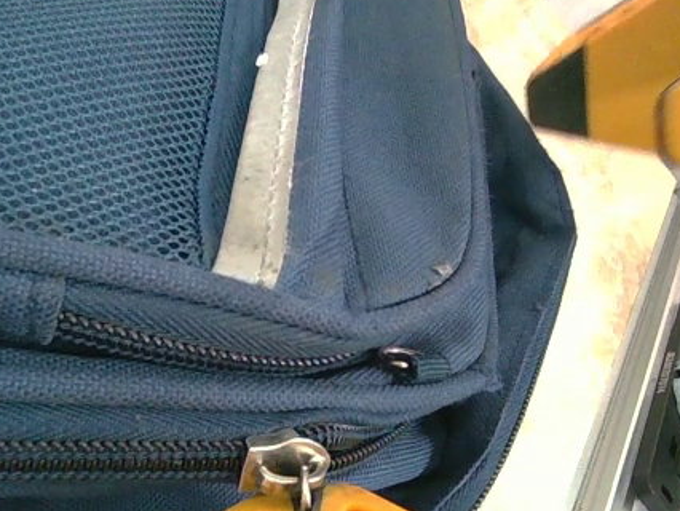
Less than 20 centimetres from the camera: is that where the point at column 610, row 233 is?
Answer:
No
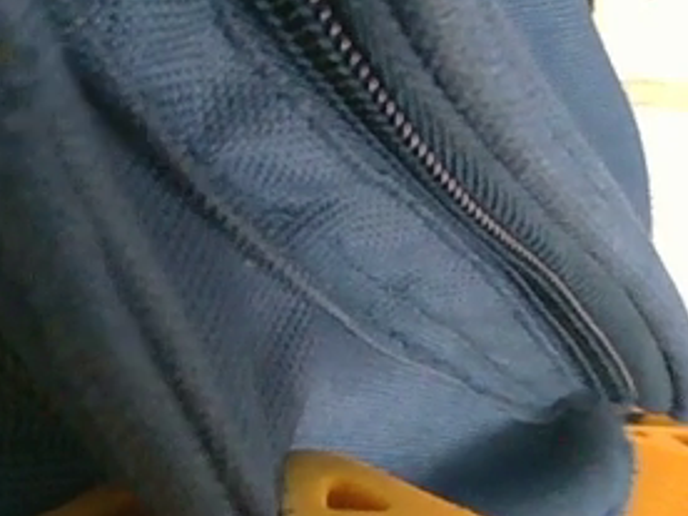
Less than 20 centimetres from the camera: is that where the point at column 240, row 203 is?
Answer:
Yes
